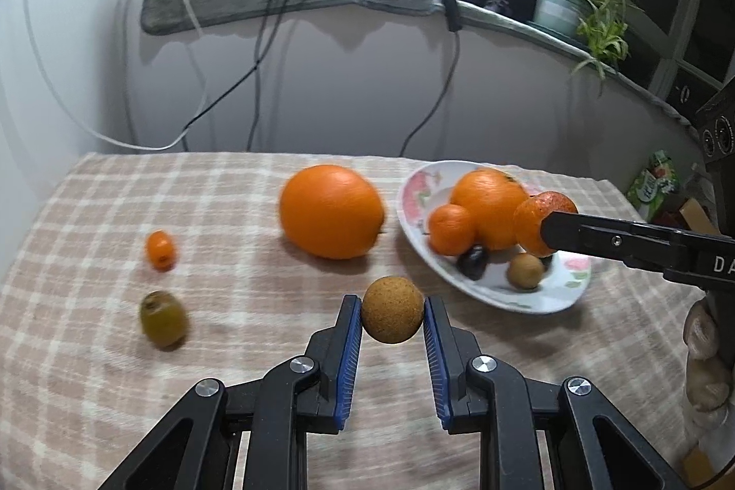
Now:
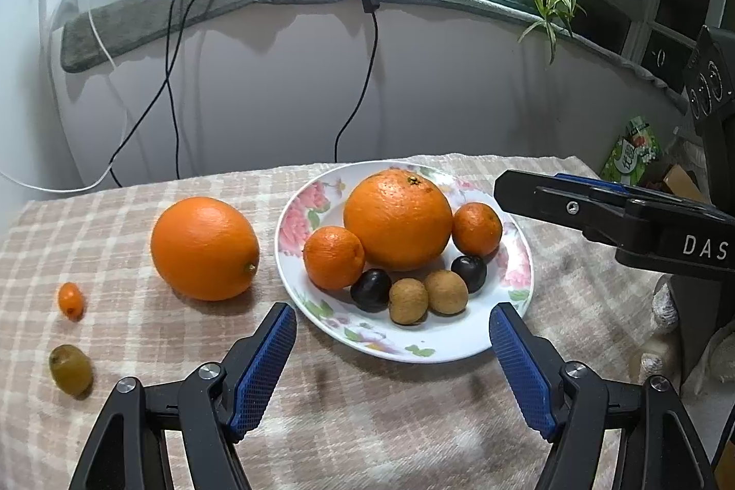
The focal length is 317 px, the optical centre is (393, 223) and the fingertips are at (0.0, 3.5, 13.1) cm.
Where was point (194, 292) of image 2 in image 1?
[319, 250]
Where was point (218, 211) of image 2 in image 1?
[356, 180]
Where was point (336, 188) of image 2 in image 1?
[435, 178]
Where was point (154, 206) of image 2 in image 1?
[253, 172]
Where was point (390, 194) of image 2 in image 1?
[496, 185]
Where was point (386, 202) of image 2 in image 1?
[494, 192]
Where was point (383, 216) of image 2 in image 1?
[492, 202]
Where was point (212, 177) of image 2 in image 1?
[306, 156]
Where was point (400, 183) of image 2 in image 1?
[501, 179]
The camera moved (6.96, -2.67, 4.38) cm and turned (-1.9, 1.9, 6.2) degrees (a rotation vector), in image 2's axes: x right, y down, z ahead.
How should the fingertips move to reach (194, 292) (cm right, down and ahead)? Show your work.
Same point in image 1: (319, 250)
Lens distortion: too large to triangulate
Depth by eye ≈ 16.0 cm
Right of the camera ≈ -12.0 cm
Down from the camera ≈ 4.2 cm
Offset = (right, down, depth) - fingertips = (-12.0, 4.2, 16.0) - (0.0, 3.5, 13.1) = (-12.0, 0.7, 2.9) cm
Between the fingers? no
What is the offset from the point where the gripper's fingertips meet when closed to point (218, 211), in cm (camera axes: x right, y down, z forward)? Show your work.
Same point in image 1: (356, 180)
Lens distortion: too large to triangulate
Depth by eye ≈ 16.6 cm
Right of the camera ≈ -10.3 cm
Down from the camera ≈ -0.7 cm
Offset = (right, down, depth) - fingertips = (-10.3, -0.7, 16.6) - (0.0, 3.5, 13.1) = (-10.3, -4.2, 3.5) cm
Between the fingers? no
